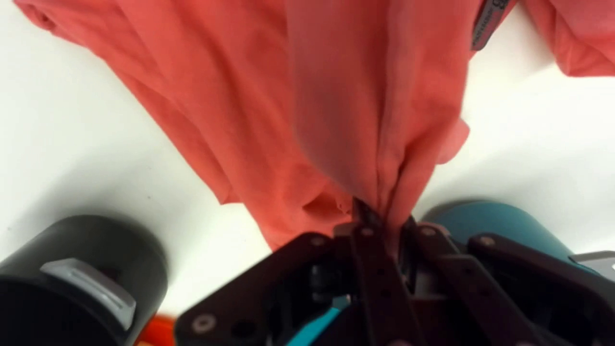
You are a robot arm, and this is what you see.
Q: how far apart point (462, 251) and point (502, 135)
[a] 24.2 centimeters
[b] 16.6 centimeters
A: [b] 16.6 centimeters
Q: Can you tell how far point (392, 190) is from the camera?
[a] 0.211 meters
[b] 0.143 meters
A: [b] 0.143 meters
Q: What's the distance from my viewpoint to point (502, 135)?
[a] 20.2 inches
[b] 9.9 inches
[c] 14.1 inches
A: [b] 9.9 inches
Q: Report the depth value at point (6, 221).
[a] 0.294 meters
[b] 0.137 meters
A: [a] 0.294 meters
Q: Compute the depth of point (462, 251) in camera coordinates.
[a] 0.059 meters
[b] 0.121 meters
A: [b] 0.121 meters
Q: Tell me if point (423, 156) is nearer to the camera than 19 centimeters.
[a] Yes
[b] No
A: [a] Yes
